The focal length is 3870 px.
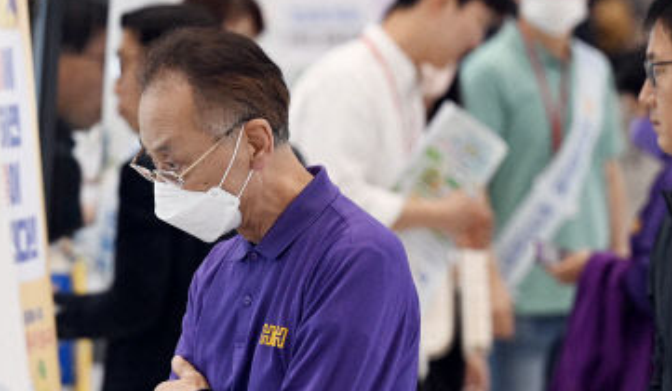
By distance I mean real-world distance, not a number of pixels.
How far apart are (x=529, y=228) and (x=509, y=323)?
0.37m

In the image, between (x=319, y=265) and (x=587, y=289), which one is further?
(x=587, y=289)

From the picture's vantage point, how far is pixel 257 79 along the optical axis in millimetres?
4990

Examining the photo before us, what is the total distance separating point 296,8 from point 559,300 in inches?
173

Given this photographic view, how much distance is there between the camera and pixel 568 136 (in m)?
10.6

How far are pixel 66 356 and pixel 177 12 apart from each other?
2512 millimetres

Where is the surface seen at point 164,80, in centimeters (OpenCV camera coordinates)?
(-22, -15, 498)

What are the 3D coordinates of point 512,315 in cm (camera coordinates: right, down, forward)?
(48, 33, 1054)

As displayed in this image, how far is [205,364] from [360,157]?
3.65 m

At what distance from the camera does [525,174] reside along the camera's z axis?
1054 centimetres

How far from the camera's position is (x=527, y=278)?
35.0 feet

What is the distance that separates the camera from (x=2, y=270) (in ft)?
17.7

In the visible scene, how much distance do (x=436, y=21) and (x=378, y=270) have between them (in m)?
4.13

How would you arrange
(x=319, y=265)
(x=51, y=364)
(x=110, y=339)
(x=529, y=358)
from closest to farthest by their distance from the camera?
1. (x=319, y=265)
2. (x=51, y=364)
3. (x=110, y=339)
4. (x=529, y=358)

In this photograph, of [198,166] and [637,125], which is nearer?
[198,166]

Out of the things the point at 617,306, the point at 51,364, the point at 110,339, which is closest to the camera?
the point at 51,364

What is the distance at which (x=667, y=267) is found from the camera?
603 cm

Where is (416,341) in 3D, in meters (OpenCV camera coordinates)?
(0.10, 0.19, 5.04)

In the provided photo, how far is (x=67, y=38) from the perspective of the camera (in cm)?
820

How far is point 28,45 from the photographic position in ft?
18.3

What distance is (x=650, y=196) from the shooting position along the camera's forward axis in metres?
9.44

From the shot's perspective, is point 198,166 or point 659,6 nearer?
point 198,166

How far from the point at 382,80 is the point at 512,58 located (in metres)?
1.77
